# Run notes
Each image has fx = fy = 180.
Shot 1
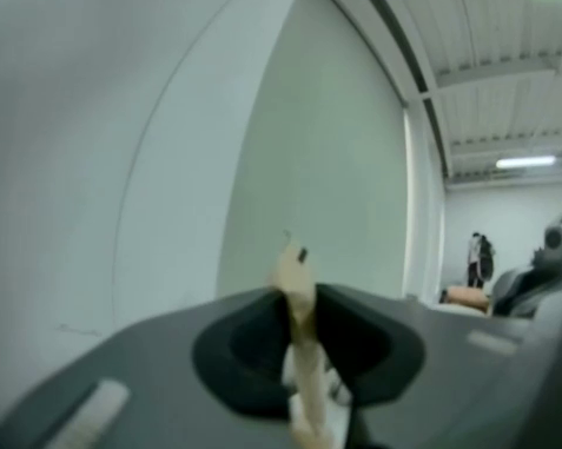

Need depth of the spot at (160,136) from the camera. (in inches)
5.2

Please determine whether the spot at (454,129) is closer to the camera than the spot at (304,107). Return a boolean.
False

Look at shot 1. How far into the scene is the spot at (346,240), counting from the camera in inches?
24.3

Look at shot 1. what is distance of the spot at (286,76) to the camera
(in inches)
15.7

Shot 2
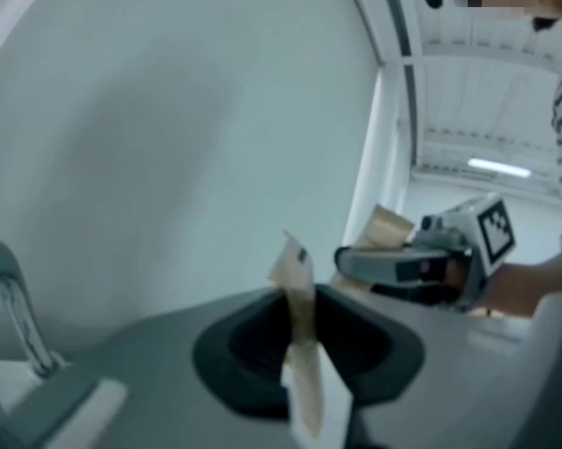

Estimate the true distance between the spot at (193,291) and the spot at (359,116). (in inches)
48.2

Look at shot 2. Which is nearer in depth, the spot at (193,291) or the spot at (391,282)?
spot at (391,282)

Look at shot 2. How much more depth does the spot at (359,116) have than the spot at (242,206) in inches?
18.3

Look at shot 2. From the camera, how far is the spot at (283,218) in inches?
24.0

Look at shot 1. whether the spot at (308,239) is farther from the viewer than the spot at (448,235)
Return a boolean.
False

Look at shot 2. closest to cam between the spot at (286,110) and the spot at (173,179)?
spot at (173,179)

